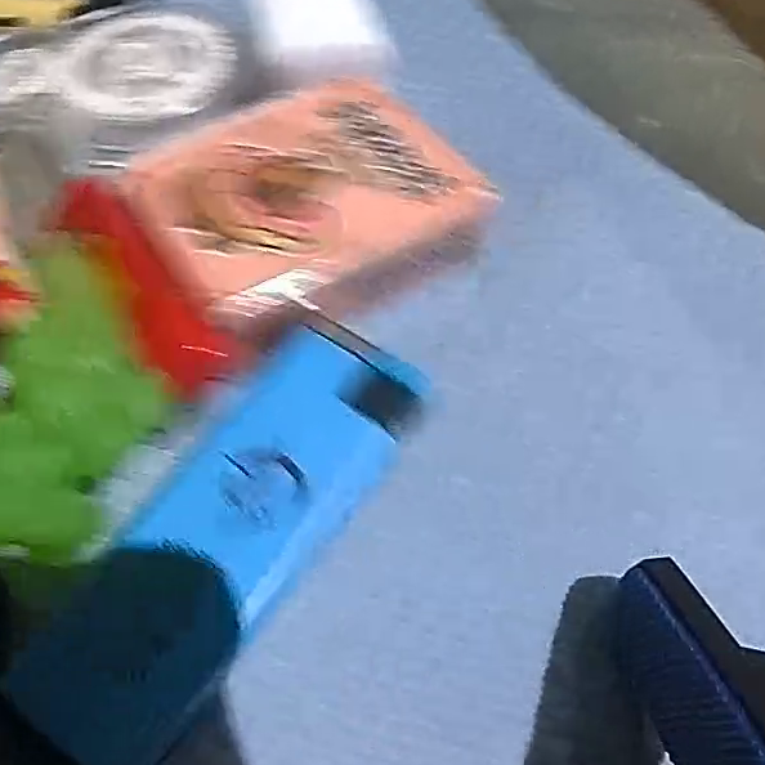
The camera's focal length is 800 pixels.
Which way should the camera turn, right or left, for the blue lighter to still be visible after whatever is at the centre of the current view has left the frame?
(1) left
(2) right
Answer: 1
If the gripper ignored the item closer to the image's bottom edge, which of the blue lighter or the green toy would it pick?
(1) the green toy
(2) the blue lighter
Answer: 1
